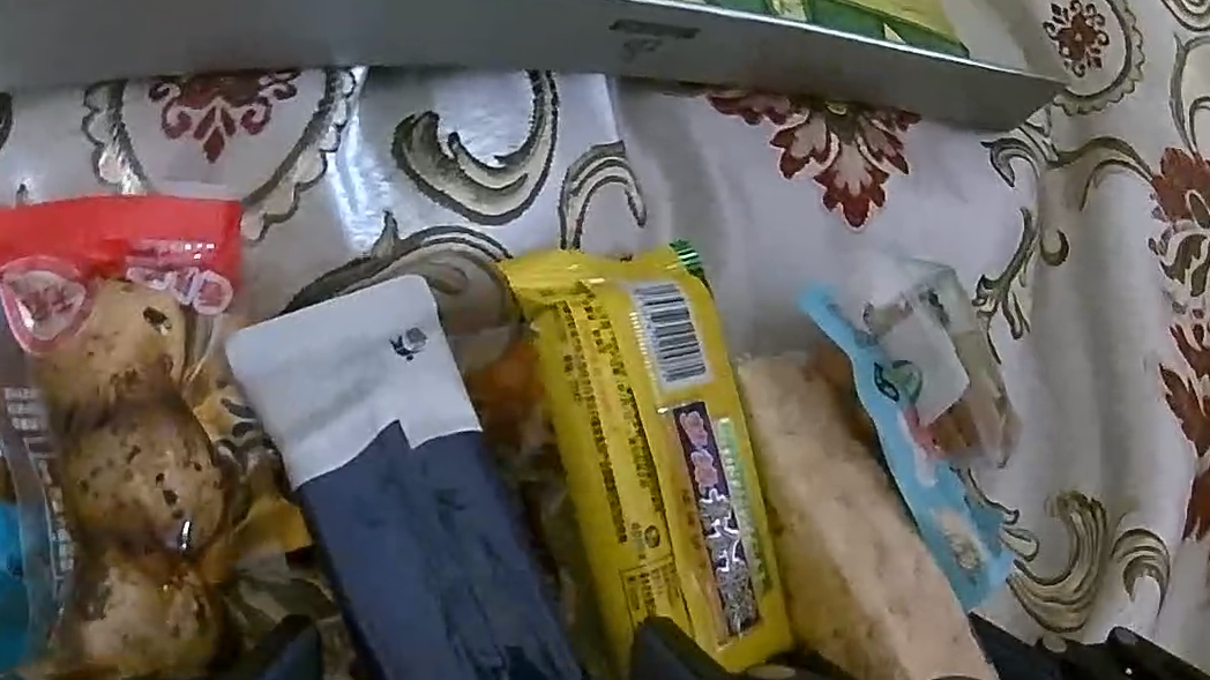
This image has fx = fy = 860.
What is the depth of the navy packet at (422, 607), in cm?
15.3
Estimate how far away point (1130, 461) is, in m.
0.215
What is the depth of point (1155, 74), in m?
0.246
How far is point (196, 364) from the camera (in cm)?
15.4
